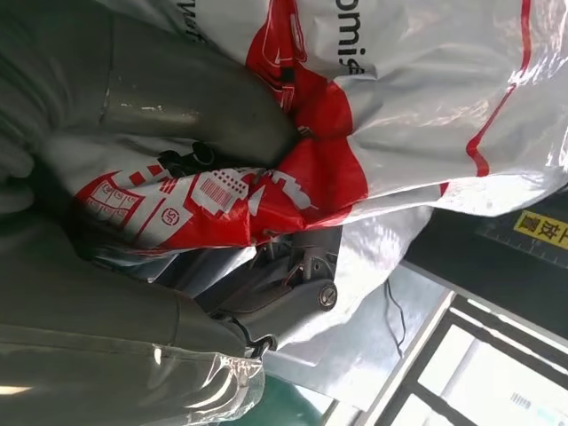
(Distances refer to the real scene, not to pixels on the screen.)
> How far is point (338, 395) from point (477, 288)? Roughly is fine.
33 centimetres
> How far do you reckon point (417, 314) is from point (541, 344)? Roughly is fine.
227 centimetres
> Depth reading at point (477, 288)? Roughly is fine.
32 centimetres
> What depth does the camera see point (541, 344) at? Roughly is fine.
231 centimetres
